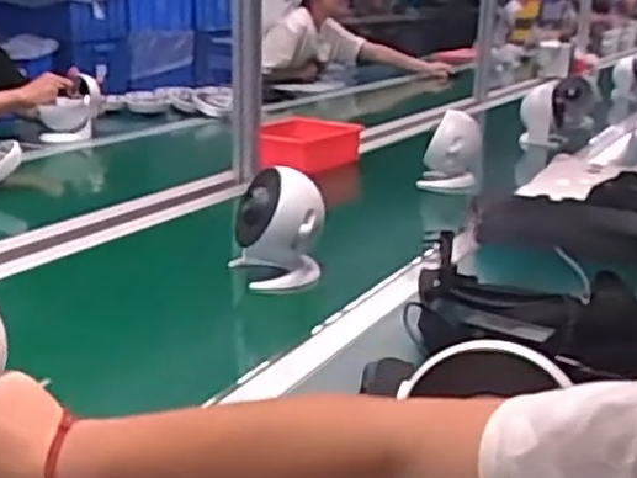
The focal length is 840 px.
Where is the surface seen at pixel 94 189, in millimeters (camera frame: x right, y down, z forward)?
(-531, -118, 1977)

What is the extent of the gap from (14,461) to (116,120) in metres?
1.760

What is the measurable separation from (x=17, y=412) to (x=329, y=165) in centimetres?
122.3

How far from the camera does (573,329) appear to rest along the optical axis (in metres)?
0.773

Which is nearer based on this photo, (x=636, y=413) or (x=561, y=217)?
(x=636, y=413)

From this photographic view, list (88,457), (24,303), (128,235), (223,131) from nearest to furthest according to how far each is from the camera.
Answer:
(88,457), (24,303), (128,235), (223,131)

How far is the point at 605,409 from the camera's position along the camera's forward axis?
1.079ft

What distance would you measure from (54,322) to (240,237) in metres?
0.264

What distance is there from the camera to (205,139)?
2.213 m

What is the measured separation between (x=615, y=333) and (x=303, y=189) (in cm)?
39.0

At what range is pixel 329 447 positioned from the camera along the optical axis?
0.431m

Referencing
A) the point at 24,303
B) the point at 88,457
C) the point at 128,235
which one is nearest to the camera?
the point at 88,457

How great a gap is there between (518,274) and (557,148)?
954 mm

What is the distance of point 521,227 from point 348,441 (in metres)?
0.821

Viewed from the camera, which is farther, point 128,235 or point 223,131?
point 223,131

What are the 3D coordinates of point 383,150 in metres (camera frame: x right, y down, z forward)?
(0.150, -0.203, 1.959)

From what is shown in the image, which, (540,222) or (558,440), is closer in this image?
(558,440)

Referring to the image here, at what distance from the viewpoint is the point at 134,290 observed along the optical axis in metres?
1.129

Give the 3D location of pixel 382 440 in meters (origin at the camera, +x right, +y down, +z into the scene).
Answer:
(0.031, 0.098, 0.412)

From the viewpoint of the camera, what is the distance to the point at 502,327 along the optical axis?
0.708 metres

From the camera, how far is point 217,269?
119.7 centimetres

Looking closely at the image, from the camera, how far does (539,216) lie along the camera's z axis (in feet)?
3.965

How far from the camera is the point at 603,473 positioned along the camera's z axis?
320 mm
